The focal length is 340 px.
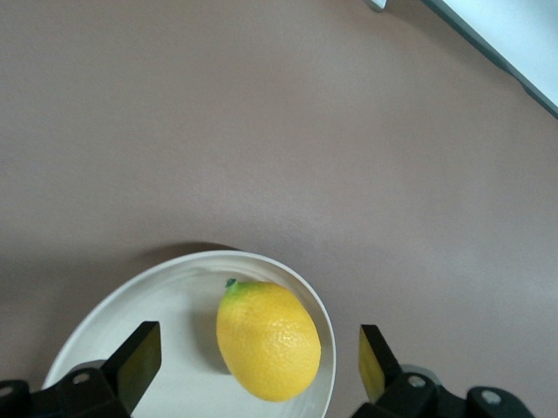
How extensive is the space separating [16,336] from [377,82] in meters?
0.318

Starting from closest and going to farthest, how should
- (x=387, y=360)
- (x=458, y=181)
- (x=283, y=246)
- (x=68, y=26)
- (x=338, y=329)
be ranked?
1. (x=387, y=360)
2. (x=68, y=26)
3. (x=283, y=246)
4. (x=338, y=329)
5. (x=458, y=181)

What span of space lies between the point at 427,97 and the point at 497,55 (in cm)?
12.3

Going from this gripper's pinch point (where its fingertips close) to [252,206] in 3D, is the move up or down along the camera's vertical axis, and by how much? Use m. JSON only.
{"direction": "up", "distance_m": 0.067}

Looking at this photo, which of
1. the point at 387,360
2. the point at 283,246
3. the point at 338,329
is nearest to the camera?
the point at 387,360

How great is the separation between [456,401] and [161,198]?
0.625 feet

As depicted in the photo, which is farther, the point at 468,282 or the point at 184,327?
the point at 468,282

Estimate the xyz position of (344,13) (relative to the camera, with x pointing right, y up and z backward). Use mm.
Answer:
(52, 164, -276)

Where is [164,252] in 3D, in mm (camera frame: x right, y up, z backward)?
(-78, -27, -225)

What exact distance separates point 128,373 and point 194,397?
13.9 cm

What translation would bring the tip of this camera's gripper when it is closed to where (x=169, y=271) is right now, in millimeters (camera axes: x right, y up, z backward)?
(-58, 26, -42)

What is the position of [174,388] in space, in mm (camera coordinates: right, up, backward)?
(-73, -121, -229)

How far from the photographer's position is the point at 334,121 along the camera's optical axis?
0.916ft

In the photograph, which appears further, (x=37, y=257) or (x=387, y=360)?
(x=37, y=257)

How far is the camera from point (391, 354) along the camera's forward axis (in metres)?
0.123

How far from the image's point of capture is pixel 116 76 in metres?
0.204

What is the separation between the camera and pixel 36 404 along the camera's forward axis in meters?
0.099

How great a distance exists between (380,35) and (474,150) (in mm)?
168

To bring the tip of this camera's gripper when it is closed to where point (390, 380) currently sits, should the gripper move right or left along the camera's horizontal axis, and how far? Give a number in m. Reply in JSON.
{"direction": "right", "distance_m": 0.047}

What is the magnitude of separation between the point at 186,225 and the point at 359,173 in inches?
6.07

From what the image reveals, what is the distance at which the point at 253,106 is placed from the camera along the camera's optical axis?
0.246 meters

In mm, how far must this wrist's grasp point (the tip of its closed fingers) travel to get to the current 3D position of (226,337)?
45

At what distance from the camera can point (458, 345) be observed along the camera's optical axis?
378 mm

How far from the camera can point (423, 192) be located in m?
0.334

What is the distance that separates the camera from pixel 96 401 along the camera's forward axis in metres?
0.089

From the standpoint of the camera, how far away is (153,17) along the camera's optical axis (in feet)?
0.692

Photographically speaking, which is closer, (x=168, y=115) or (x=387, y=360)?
(x=387, y=360)
